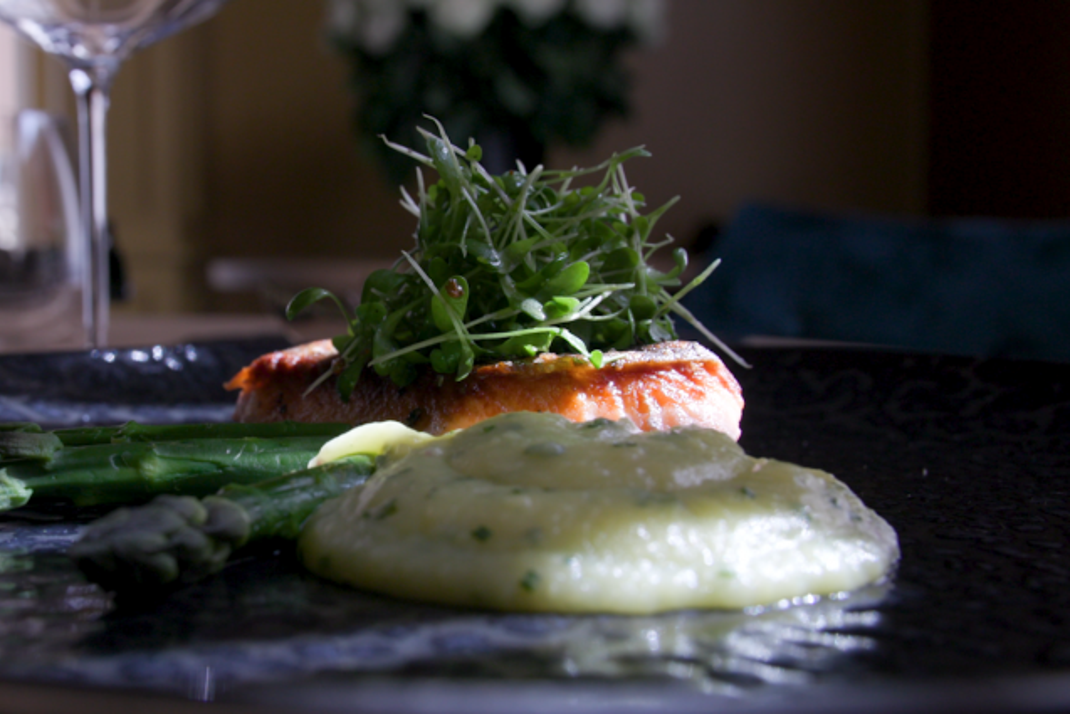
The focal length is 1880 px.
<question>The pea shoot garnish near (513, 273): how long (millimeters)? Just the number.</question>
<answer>96</answer>
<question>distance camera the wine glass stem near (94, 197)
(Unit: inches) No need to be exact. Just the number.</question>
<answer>21</answer>
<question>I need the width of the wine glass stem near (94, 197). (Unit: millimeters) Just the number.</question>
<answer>7</answer>
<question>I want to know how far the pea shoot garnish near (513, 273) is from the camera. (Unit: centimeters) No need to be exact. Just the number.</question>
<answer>41</answer>
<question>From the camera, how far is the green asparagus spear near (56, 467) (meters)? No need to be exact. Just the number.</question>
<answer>0.36</answer>
